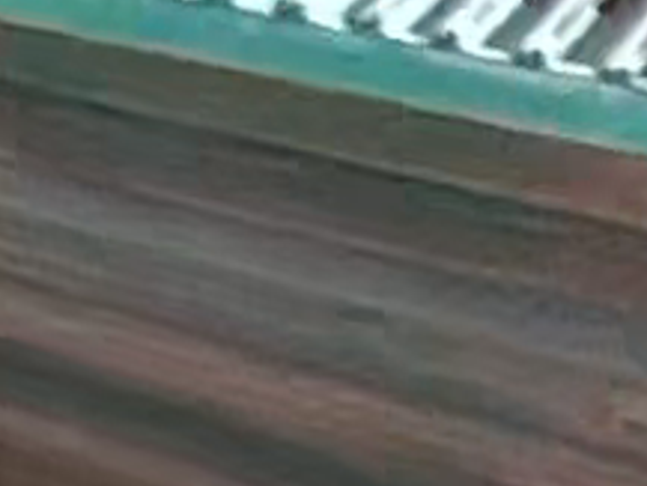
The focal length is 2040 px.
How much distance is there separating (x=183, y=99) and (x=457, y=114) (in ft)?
0.463

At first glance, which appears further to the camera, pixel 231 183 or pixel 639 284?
pixel 231 183

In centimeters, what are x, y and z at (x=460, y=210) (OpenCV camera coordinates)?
(6.0, -1.4, 89.7)

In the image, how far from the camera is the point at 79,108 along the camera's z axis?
3.237ft

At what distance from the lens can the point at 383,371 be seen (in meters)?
0.934

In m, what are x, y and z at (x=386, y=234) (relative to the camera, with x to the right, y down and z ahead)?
(0.028, -0.004, 0.920)

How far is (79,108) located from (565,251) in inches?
10.11

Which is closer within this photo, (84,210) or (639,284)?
(639,284)

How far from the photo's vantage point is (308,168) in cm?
93.3

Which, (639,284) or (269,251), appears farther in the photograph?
(269,251)

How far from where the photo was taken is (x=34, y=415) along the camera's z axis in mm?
1072

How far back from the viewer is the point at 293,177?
93.8 cm

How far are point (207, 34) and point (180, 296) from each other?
128 millimetres

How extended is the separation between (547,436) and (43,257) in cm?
27.5

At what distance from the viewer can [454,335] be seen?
910mm

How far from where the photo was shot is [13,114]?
3.278 feet

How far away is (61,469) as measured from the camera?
3.501 feet

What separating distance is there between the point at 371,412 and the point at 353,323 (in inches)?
1.74

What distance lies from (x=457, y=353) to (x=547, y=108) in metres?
0.117

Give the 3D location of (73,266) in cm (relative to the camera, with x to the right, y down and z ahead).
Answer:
(-12.5, 1.2, 100.9)

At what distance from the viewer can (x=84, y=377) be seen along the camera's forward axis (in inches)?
40.57
